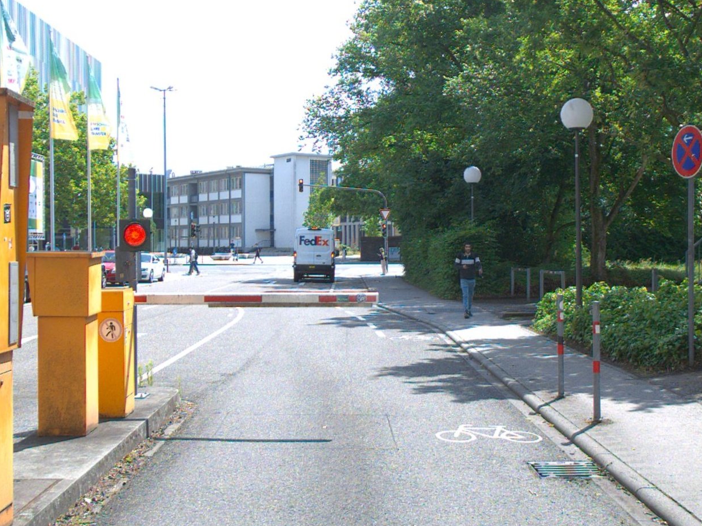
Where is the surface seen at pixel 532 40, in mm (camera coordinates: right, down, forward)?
(3111, -3642, 15725)

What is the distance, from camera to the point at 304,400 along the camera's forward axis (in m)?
9.49

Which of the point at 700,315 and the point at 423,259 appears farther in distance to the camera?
the point at 423,259

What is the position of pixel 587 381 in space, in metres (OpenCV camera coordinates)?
(2.69, 1.29, 10.47)

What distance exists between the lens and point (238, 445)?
7.50 meters

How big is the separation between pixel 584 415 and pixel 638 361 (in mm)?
3549

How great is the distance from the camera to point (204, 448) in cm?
725

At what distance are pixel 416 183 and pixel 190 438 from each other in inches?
1062

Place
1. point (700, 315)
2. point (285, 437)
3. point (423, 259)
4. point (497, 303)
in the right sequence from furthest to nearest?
point (423, 259) > point (497, 303) > point (700, 315) > point (285, 437)

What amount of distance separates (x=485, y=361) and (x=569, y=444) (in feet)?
17.1

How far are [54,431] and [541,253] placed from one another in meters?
30.2

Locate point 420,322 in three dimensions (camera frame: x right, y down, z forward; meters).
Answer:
(1.52, 1.24, 20.21)

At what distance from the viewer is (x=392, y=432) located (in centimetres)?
796

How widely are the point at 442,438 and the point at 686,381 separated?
12.8ft

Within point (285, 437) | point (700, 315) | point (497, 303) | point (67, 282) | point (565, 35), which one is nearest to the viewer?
point (67, 282)

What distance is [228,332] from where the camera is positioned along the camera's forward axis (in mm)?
17478

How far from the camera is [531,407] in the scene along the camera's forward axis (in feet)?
30.6

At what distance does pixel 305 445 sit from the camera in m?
7.43

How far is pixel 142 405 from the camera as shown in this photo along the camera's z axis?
27.4ft

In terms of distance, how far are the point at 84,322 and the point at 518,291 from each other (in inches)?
872

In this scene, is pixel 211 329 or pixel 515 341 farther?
pixel 211 329

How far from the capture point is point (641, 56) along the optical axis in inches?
601

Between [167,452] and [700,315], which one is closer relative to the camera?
[167,452]
